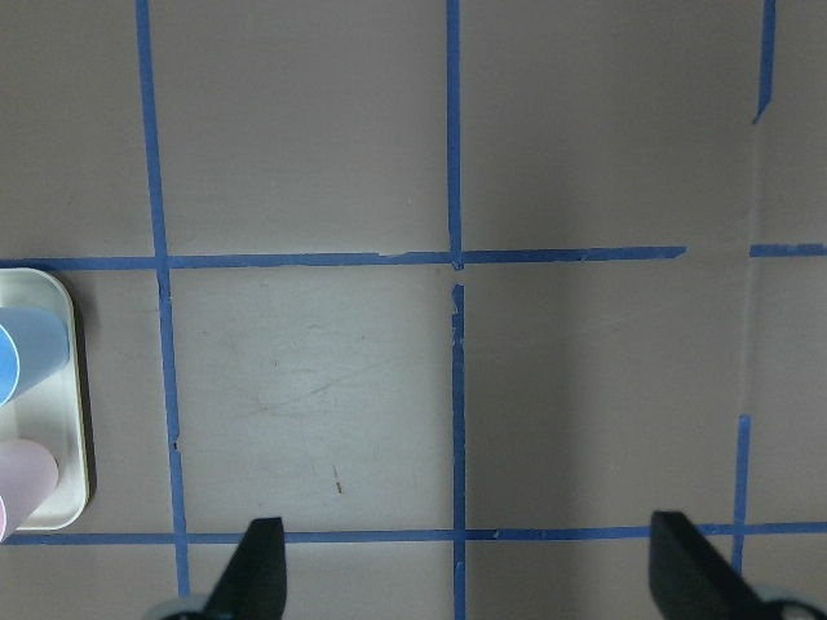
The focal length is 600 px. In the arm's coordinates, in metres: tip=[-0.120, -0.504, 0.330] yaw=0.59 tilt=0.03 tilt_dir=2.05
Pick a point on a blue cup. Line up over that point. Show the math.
Blue cup: at (32, 335)
Spot straight below the gripper: (434, 346)
Gap right in the picture ≈ -0.297 m
Gap up in the picture ≈ 0.024 m
Picture right, in the arm's axes = (cos(yaw), sin(yaw)) = (cos(0.59), sin(0.59)) = (0.831, 0.556)
Picture up, in the arm's axes = (-sin(yaw), cos(yaw)) = (-0.556, 0.831)
Move = gap right × picture right + gap up × picture up = -0.297 × (0.831, 0.556) + 0.024 × (-0.556, 0.831) = (-0.260, -0.145) m
New position = tip + move = (-0.120, -0.504) + (-0.260, -0.145) = (-0.380, -0.649) m
Distance to move = √((-0.260)² + (-0.145)²) = 0.298 m
Lined up before moving (within 0.02 m)? 0.298 ≥ 0.02, so no
